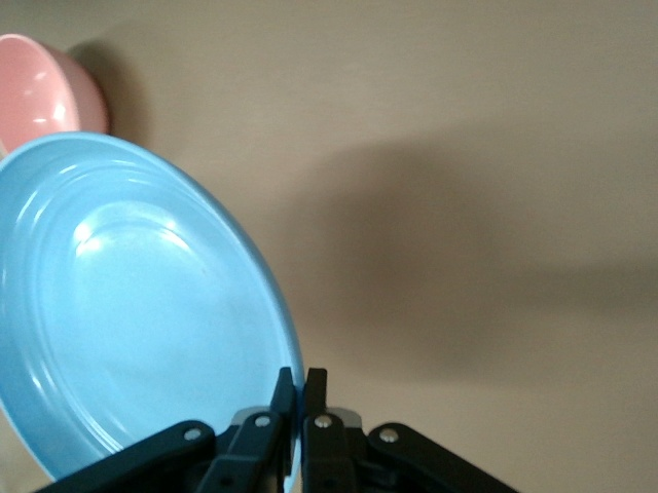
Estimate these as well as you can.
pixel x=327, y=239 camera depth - 0.358 m
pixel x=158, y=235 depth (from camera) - 0.177 m
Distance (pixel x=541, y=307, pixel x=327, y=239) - 0.181 m
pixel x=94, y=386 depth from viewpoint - 0.214 m
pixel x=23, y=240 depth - 0.196 m
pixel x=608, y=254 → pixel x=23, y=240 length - 0.354 m
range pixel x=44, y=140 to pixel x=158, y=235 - 0.060 m
